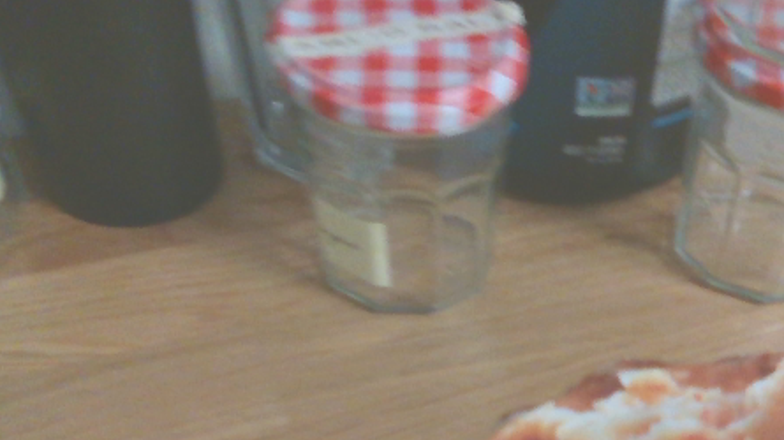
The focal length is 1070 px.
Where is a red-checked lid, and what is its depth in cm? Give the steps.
Location: (388, 50)
Edge pixels: (270, 41), (528, 61)
Span in pixels = sqrt((528 - 270)^2 + (61 - 41)^2) = 259 px
Actual span: about 8.7 cm
Depth = focal length * actual span / span in pixels = 1070 * 8.7 / 259 = 35.9 cm
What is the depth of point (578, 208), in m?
0.47
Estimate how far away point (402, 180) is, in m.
0.37
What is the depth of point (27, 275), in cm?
41.7
